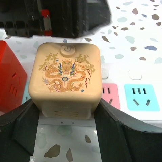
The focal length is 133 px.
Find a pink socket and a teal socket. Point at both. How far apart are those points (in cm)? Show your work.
Pink socket: at (110, 94), depth ≈ 17.6 cm
Teal socket: at (140, 97), depth ≈ 17.3 cm
Gap across the image ≈ 3.9 cm
Depth gap = 17.6 - 17.3 = 0.3 cm
Straight-line distance = √(gap across the image² + depth gap²) = √(3.9² + 0.3²) = 3.9 cm
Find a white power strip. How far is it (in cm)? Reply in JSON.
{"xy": [119, 75], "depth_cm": 18.9}
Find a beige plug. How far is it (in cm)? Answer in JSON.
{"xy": [66, 77], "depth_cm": 9.8}
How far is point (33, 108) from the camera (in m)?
0.118
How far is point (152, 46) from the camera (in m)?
0.211
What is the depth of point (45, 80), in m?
0.097
